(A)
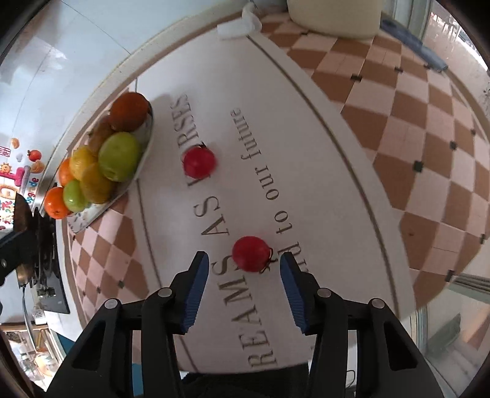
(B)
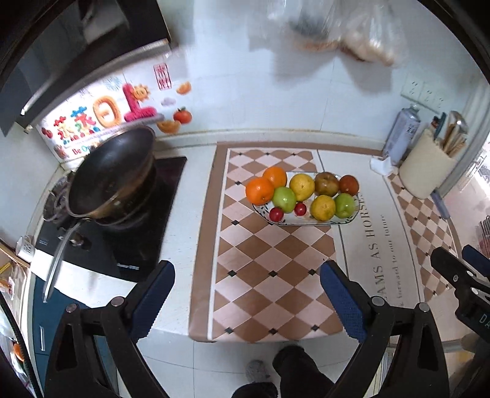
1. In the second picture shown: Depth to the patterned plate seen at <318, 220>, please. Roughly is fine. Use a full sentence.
The distance between the lens and the patterned plate seen at <318, 220> is 41 centimeters.
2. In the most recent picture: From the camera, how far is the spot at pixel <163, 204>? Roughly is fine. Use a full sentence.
The distance from the camera to the spot at pixel <163, 204> comes out to 47 centimeters.
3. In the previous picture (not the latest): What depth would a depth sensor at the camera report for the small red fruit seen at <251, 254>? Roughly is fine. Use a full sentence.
The z-distance from the camera to the small red fruit seen at <251, 254> is 14 centimeters.
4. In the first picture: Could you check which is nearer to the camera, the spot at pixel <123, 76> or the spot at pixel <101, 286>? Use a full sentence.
Between the spot at pixel <123, 76> and the spot at pixel <101, 286>, the one that comes first in depth is the spot at pixel <101, 286>.
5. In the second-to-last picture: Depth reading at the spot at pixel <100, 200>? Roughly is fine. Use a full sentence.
The spot at pixel <100, 200> sits 19 centimeters from the camera.
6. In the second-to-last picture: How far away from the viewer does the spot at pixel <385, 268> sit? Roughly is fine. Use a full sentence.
Measured from the camera, the spot at pixel <385, 268> is 12 centimeters away.
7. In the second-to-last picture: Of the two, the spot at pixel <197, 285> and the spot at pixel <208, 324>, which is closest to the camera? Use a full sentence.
Of the spot at pixel <197, 285> and the spot at pixel <208, 324>, nearest the camera position is the spot at pixel <197, 285>.
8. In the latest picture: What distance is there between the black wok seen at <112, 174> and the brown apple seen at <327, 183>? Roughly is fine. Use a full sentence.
Measured in 3D, the distance from the black wok seen at <112, 174> to the brown apple seen at <327, 183> is 60 centimeters.
